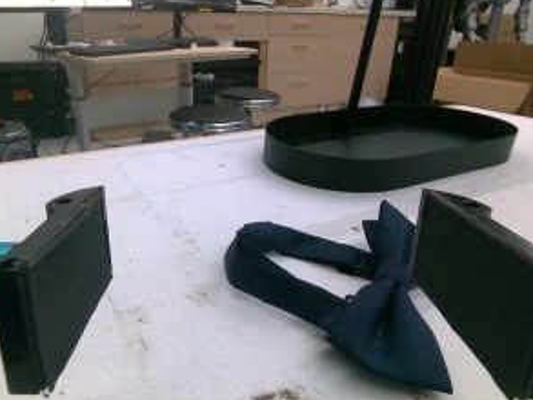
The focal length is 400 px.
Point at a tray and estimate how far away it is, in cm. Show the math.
Pixel: (386, 148)
Endpoints: (264, 160), (515, 134)
Size in the image = √((515 − 264)² + (160 − 134)²) = 252 px
Physical size ≈ 25.8 cm
Distance from the camera = focal length × physical size ÷ size in the image = 400 × 25.8 ÷ 252 = 41.0 cm
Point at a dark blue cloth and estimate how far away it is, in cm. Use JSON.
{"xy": [379, 331], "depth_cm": 16.9}
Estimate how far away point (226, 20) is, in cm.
261.7
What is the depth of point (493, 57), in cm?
202.9
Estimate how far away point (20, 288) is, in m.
0.064
